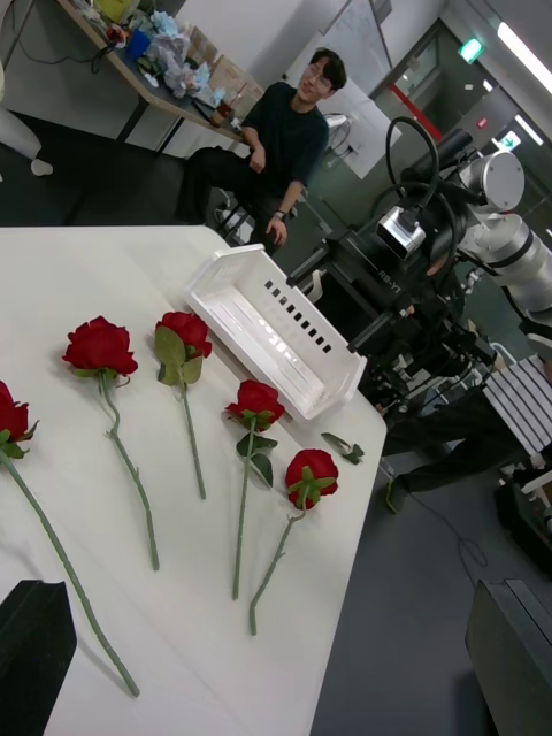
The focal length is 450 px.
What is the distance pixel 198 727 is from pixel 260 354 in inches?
25.23

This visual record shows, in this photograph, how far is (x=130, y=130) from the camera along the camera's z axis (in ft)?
6.246

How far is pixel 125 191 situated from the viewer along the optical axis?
2.782 m

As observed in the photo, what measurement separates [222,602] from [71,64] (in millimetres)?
2903

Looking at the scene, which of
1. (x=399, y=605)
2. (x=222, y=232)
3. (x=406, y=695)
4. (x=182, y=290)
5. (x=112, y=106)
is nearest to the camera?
(x=182, y=290)

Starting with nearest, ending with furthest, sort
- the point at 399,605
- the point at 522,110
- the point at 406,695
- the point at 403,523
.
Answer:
the point at 406,695, the point at 399,605, the point at 403,523, the point at 522,110

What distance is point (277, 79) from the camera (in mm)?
3757

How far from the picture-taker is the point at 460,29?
4.241 m

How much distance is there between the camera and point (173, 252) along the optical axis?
0.982 meters

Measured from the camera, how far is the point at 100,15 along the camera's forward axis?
1.961 metres

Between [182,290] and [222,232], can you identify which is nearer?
[182,290]

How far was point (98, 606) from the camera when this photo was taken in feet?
1.346

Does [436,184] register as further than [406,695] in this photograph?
No

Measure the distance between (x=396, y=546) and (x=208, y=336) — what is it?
199.7 cm

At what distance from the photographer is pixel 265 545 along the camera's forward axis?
0.610 metres

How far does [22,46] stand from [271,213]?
1466 mm

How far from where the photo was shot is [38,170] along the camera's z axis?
7.296 feet

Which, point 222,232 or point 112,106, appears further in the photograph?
point 222,232

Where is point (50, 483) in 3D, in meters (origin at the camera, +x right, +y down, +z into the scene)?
(-0.225, 0.116, 0.452)

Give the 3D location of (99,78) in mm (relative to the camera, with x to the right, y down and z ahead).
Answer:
(-1023, -1710, 2627)

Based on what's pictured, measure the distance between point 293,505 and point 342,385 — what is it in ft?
1.045

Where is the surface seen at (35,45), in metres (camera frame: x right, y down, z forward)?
(-1.170, -1.592, 2.192)

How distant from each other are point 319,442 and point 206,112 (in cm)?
209.7
